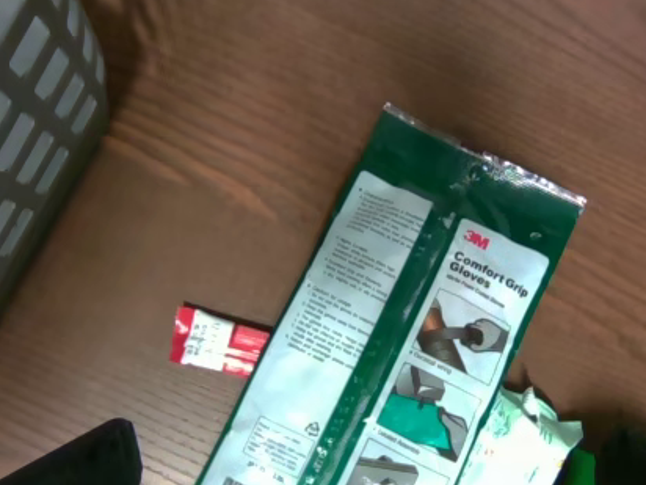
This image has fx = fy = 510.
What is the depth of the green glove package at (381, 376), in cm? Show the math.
Real size ≈ 13.0 cm
Edges: (277, 324), (480, 427)
Apparent size = √((480 − 277)² + (427 − 324)²) = 228 px
Distance = focal length × real size / apparent size = 510 × 13.0 / 228 = 29.1 cm
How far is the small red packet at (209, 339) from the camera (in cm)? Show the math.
Real size ≈ 5.4 cm
Edges: (175, 331), (261, 353)
Apparent size = √((261 − 175)² + (353 − 331)²) = 89 px
Distance = focal length × real size / apparent size = 510 × 5.4 / 89 = 30.9 cm
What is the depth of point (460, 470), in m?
0.28
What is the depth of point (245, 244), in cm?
31.8
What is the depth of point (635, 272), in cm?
34.9
